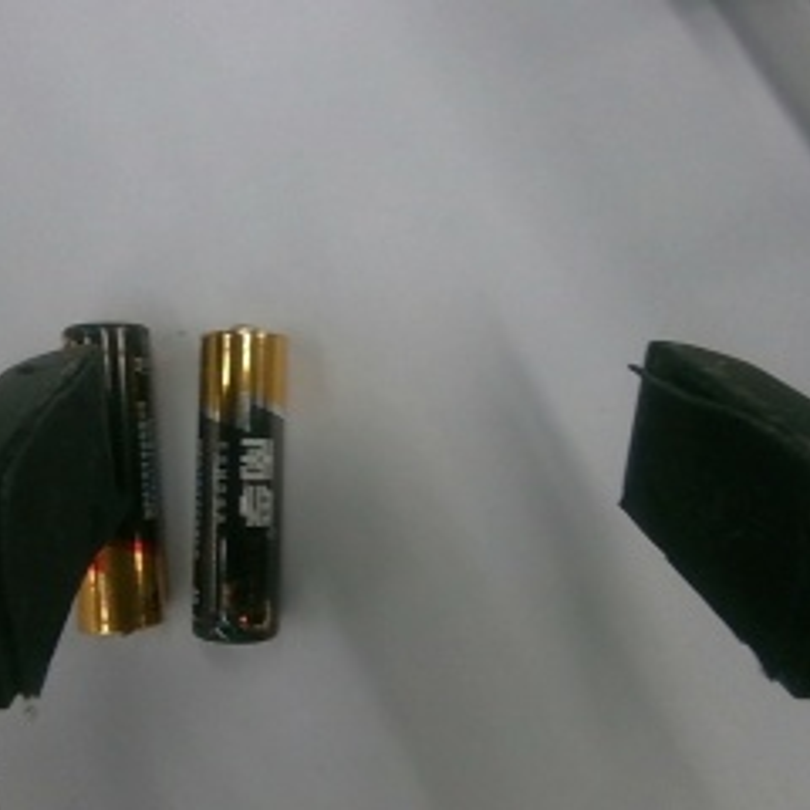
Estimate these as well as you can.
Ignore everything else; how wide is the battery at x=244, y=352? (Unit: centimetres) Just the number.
1.4

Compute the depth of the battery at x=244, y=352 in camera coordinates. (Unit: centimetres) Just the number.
11.6

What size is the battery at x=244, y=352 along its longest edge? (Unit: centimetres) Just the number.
5.0

